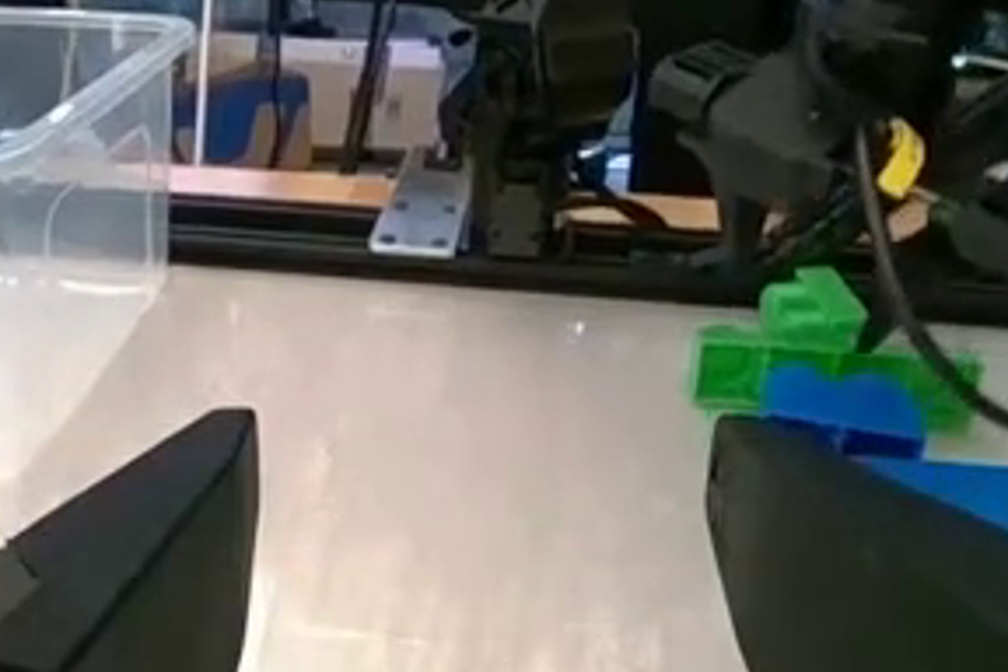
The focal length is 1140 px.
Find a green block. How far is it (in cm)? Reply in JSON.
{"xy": [810, 306], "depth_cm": 55.4}
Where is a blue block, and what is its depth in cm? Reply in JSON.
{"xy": [855, 411], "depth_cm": 47.5}
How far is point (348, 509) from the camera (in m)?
0.461
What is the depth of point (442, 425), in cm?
51.9
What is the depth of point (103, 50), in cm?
60.1
